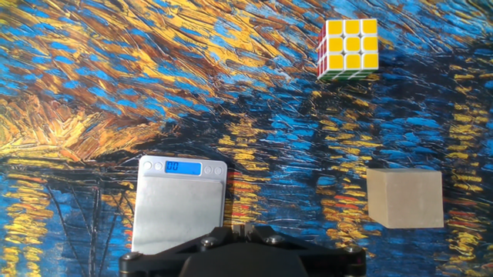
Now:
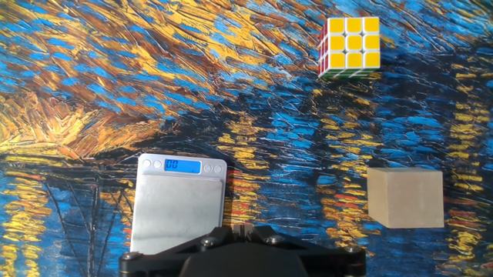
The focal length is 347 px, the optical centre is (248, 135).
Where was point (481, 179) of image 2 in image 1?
[481, 180]
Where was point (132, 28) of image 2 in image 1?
[132, 31]
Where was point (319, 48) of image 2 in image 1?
[318, 50]
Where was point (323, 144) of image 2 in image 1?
[322, 145]
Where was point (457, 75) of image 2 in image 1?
[455, 76]
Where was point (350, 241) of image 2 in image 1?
[350, 242]
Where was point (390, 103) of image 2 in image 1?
[389, 104]
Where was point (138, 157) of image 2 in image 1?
[139, 159]
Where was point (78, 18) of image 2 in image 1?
[79, 21]
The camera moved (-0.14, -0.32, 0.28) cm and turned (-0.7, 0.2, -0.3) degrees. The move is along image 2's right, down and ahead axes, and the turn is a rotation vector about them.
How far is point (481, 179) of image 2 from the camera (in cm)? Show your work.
In image 1: (481, 180)
Lens distortion: small
With the camera's turn undone = (481, 180) rotated by (0.7, -0.2, 0.3) degrees = (479, 177)
Disparity in x = 479 - 481 = -2 px, too small to triangulate
Depth ~ 42.2 cm
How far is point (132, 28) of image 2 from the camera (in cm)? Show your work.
In image 1: (132, 31)
Lens distortion: small
With the camera's turn undone = (132, 31) rotated by (0.7, -0.2, 0.3) degrees = (131, 26)
Disparity in y = 26 - 28 = -2 px, too small to triangulate
Depth ~ 42.6 cm
